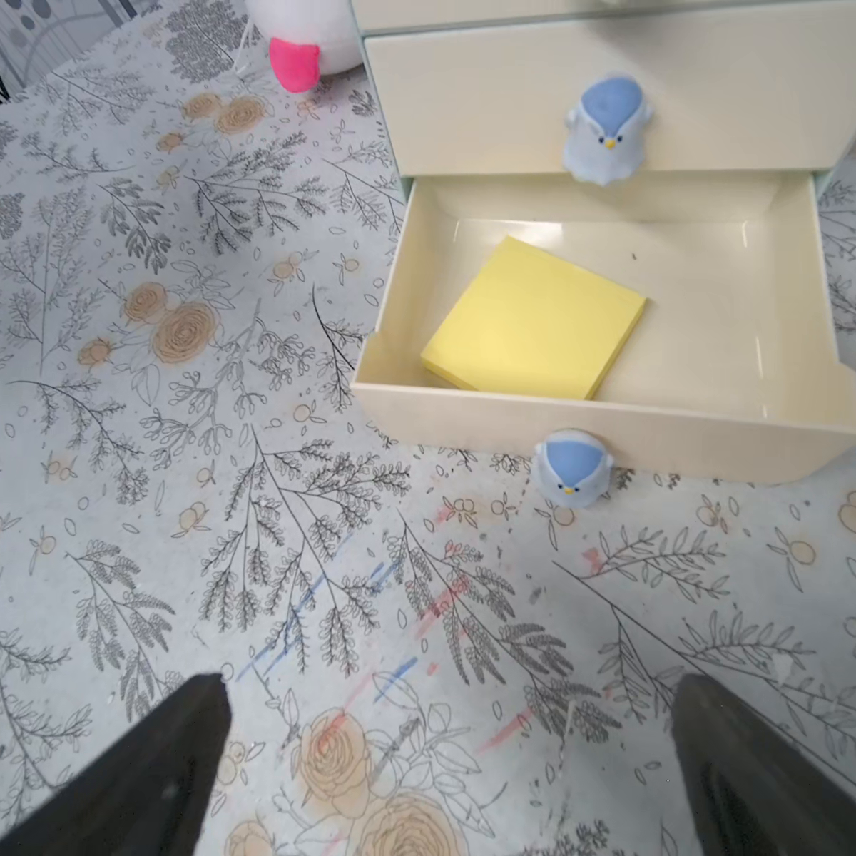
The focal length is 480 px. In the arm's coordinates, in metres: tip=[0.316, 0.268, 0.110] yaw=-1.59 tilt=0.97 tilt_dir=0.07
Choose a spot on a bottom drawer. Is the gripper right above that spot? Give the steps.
Bottom drawer: pixel (730, 396)
Going straight down, the gripper lands at: (486, 704)
Offset right in the picture ≈ 0.110 m
Offset up in the picture ≈ 0.111 m
Picture right, in the arm's axes = (cos(yaw), sin(yaw)) = (cos(-1.59), sin(-1.59)) = (-0.019, -1.000)
Picture up, in the arm's axes = (-sin(yaw), cos(yaw)) = (1.000, -0.019)
Move = offset right × picture right + offset up × picture up = 0.110 × (-0.019, -1.000) + 0.111 × (1.000, -0.019) = (0.109, -0.112) m
Goal = tip + move = (0.316, 0.268) + (0.109, -0.112) = (0.425, 0.156) m
Length of the move = √(0.109² + (-0.112)²) = 0.156 m
Lined up (within 0.02 m)? 0.156 ≥ 0.02, so no
